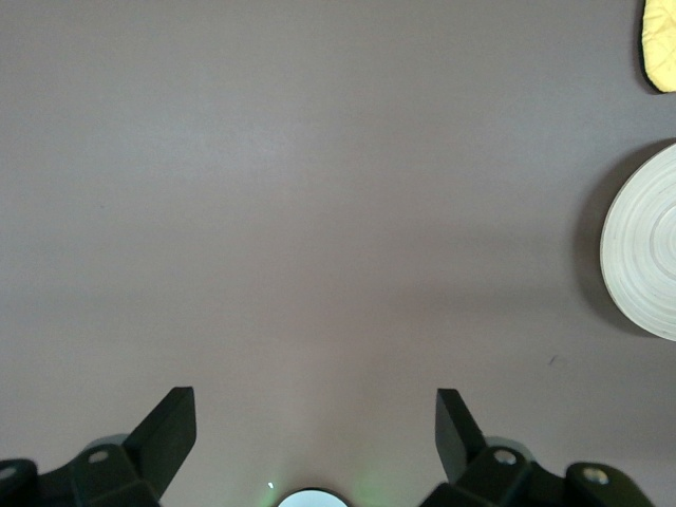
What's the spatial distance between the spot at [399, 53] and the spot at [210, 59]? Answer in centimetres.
27.3 centimetres

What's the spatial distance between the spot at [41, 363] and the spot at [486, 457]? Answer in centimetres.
81.5 centimetres

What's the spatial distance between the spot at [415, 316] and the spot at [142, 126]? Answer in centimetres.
51.0 centimetres

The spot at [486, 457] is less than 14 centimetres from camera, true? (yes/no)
yes

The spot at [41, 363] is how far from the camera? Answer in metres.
0.693 metres

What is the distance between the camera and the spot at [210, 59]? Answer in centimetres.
59.1 centimetres

